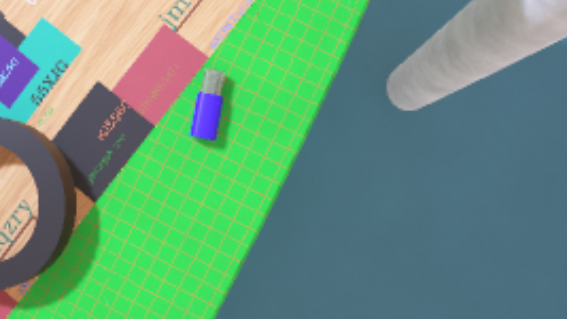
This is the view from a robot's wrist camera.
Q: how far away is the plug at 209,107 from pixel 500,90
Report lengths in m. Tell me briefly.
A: Straight line: 1.00m.
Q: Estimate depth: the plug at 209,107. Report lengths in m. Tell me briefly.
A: The camera is 0.38m from the plug at 209,107.
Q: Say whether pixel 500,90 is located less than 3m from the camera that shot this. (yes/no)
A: yes
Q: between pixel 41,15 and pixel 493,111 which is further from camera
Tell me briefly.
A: The farther one is pixel 493,111.
